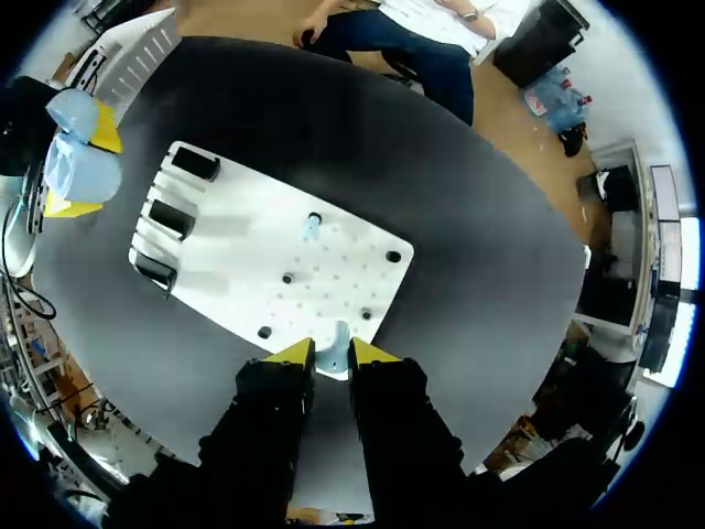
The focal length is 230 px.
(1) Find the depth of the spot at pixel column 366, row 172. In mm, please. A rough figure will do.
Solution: 223
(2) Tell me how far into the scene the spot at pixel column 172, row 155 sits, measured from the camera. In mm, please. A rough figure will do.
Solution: 198
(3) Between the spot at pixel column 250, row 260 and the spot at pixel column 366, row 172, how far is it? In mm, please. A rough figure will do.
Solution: 142
